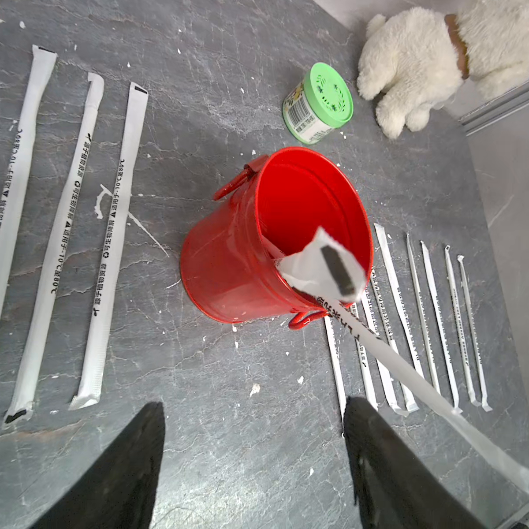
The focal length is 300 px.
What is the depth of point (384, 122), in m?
0.463
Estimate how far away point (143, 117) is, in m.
0.247
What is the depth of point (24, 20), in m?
0.217
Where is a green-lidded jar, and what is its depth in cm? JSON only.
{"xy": [319, 103], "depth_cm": 30.9}
